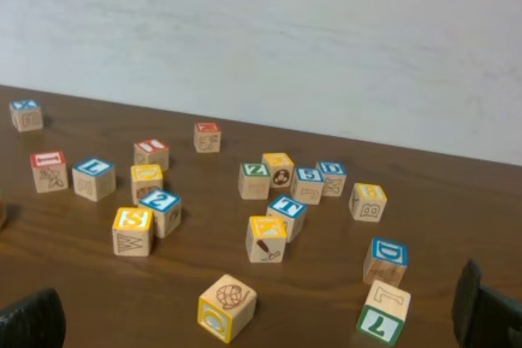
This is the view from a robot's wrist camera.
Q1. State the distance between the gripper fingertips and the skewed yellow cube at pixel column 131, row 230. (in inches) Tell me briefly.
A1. Close to 9.8 inches.

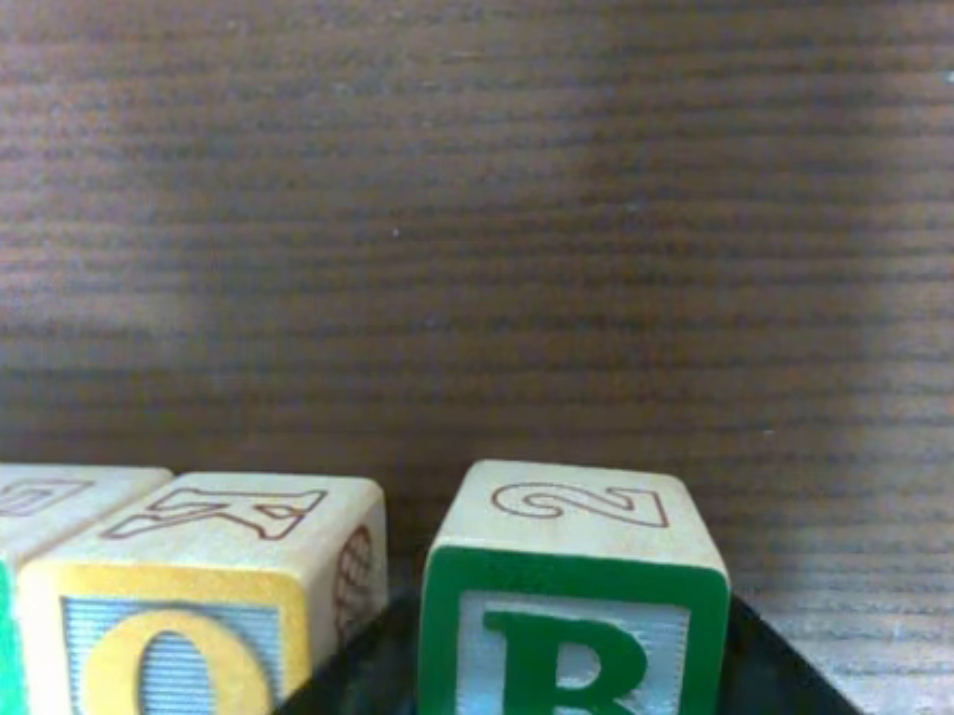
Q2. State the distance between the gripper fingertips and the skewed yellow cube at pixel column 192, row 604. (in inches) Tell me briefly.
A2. Close to 1.8 inches.

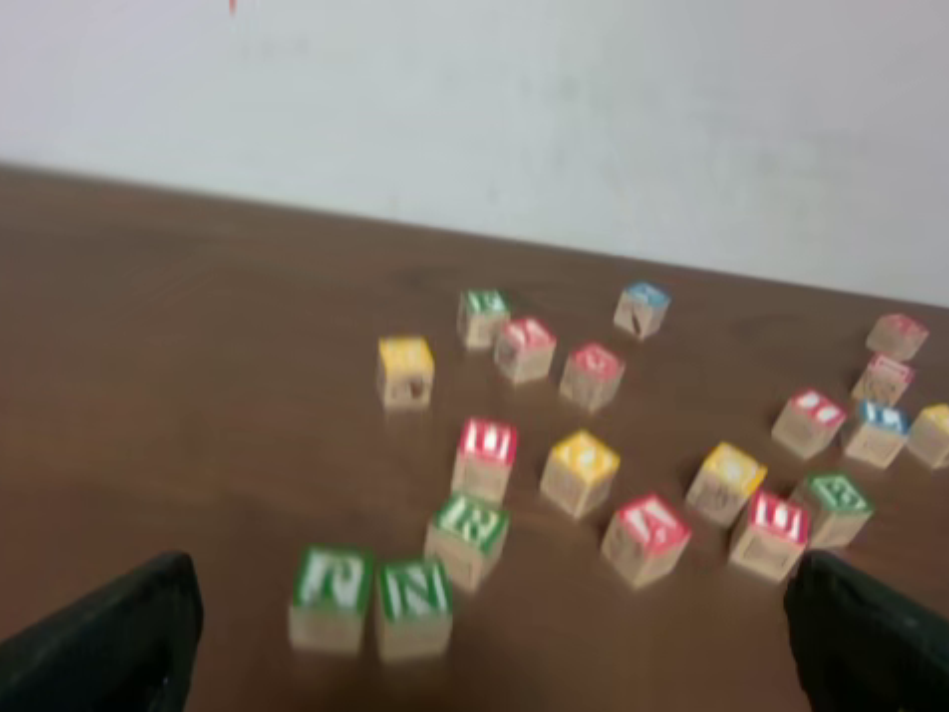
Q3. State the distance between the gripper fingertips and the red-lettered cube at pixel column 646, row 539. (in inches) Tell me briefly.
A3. Close to 9.5 inches.

